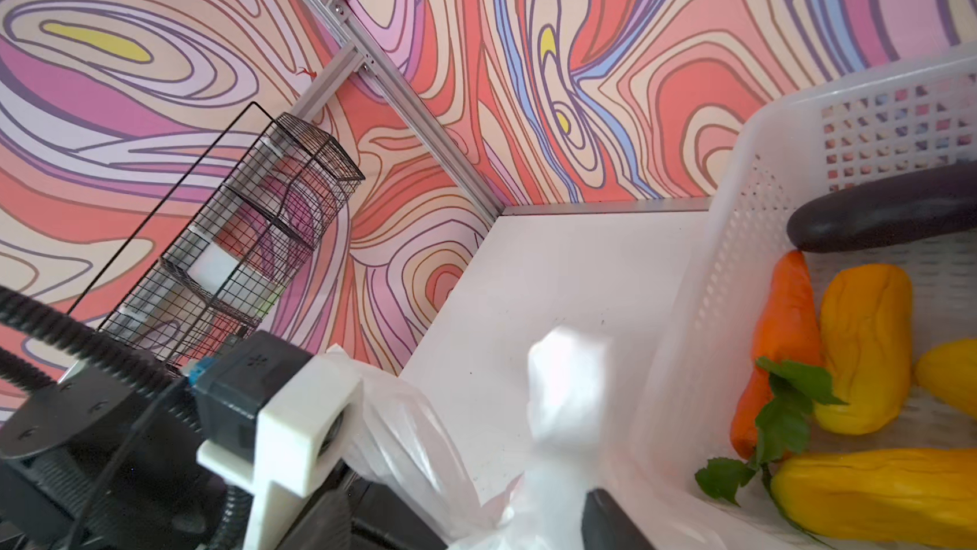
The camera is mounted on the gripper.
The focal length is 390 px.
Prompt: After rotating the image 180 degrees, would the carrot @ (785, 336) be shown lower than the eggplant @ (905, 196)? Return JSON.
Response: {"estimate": "no"}

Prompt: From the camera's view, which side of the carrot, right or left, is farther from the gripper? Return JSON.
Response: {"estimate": "right"}

